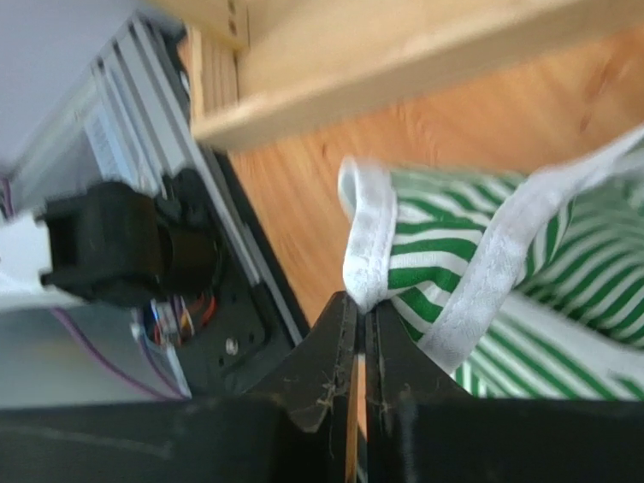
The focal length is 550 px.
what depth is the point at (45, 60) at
64.3cm
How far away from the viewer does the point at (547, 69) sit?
37.3cm
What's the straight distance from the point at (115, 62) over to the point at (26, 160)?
18.7cm
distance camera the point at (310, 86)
42.2cm
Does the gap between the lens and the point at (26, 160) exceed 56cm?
yes
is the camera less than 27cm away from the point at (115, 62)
no
